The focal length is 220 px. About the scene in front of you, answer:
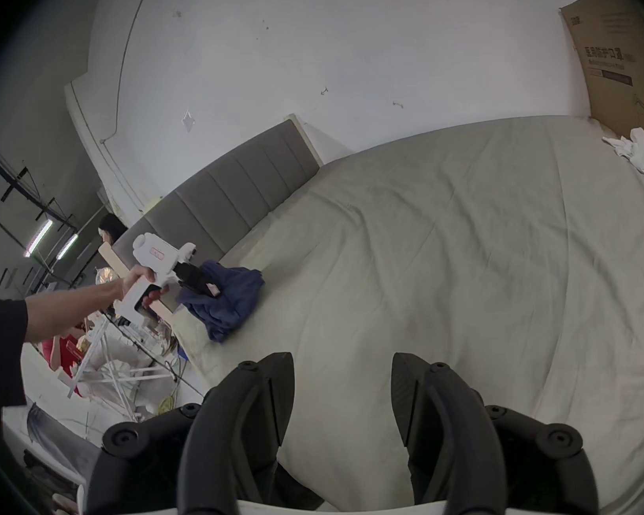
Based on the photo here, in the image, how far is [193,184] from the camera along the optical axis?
31.50 inches

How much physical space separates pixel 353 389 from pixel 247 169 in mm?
1018

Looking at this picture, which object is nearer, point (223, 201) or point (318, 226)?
point (318, 226)

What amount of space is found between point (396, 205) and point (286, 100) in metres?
1.14

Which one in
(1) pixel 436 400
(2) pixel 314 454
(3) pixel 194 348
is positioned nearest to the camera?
(1) pixel 436 400

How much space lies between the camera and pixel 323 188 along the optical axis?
34.24 inches

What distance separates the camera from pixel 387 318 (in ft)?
0.87

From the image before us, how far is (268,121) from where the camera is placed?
130.5 centimetres

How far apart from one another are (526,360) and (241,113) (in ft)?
6.05

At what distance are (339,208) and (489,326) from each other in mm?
497

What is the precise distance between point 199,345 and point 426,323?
494 mm

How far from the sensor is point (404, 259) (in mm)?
327

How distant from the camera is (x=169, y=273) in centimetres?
42.0

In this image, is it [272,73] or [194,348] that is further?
[272,73]

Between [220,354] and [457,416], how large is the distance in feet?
1.47

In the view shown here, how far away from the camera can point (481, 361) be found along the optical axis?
6.38 inches

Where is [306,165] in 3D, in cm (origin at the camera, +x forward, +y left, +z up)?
(123.6, 9.7, 53.1)

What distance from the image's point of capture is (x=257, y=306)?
17.79 inches

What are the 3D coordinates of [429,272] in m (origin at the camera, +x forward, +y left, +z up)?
(0.281, -0.147, -0.020)

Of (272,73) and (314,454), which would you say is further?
(272,73)

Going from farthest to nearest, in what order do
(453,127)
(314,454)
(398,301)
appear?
(453,127) > (398,301) > (314,454)

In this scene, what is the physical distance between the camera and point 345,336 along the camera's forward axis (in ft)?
0.92

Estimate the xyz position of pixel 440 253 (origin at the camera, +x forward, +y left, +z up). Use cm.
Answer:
(29.5, -17.1, 0.6)
